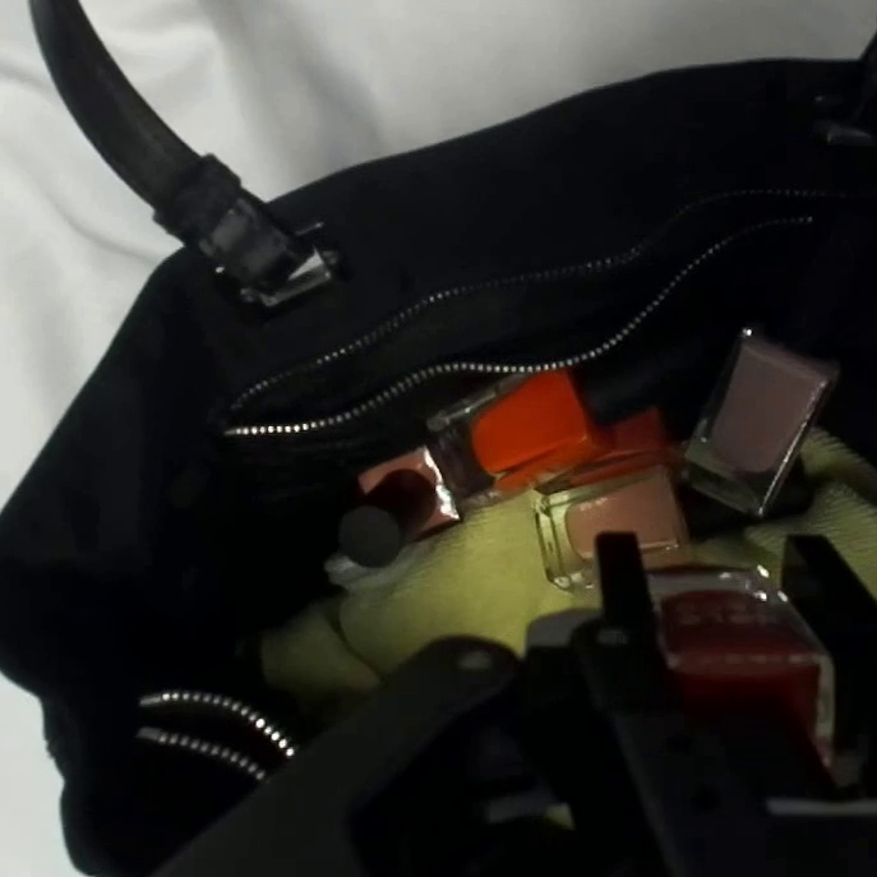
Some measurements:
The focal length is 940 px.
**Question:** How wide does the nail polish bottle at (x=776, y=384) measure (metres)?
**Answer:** Around 0.025 metres

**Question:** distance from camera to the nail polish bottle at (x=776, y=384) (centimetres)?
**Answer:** Around 23.5 centimetres

